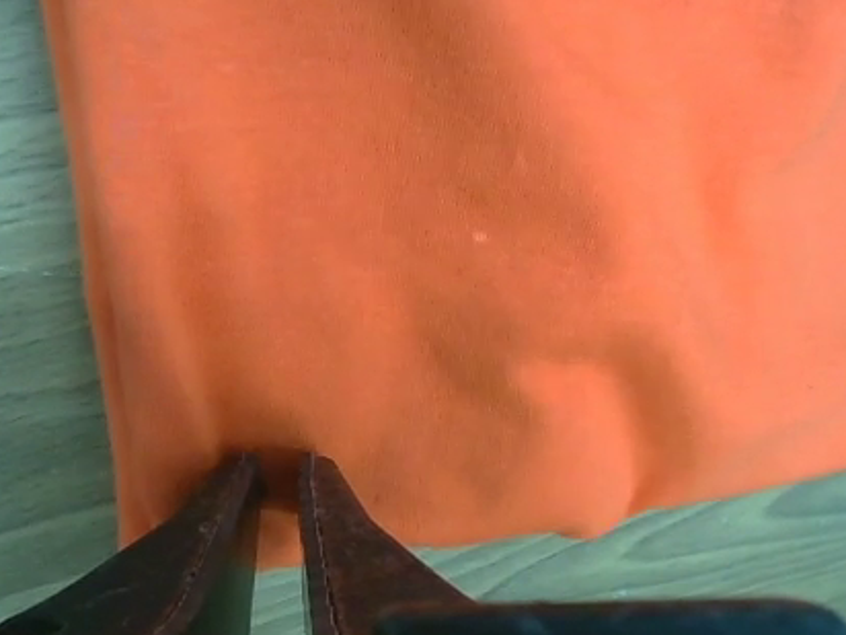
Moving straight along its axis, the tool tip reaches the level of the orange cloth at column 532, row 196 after 36 mm.
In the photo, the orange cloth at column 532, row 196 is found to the right of the gripper.
